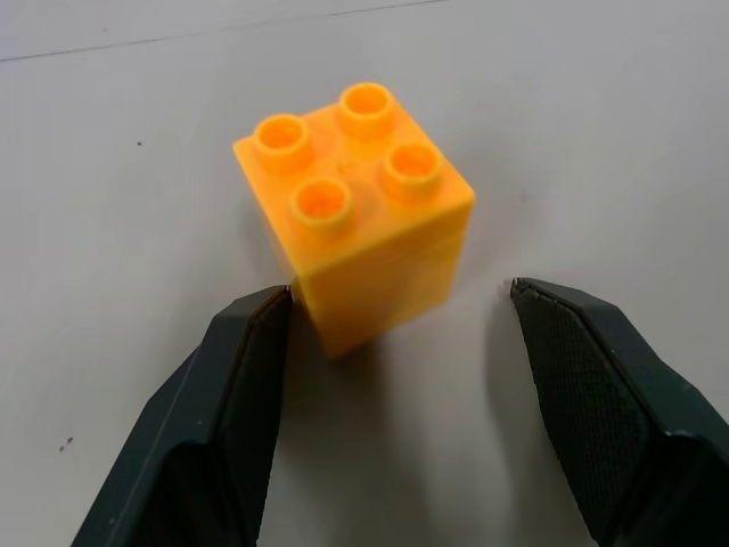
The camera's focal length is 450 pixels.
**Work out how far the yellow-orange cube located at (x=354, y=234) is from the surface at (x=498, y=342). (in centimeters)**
They're about 4.4 centimeters apart.

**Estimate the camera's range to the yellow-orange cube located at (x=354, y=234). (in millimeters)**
About 74 millimeters from the camera.

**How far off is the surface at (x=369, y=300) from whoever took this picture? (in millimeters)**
84 millimeters, roughly.

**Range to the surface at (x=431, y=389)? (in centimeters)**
About 9.3 centimeters from the camera.

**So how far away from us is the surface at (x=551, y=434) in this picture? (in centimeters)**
8.2 centimeters, roughly.

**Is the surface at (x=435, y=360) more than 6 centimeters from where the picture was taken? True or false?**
true

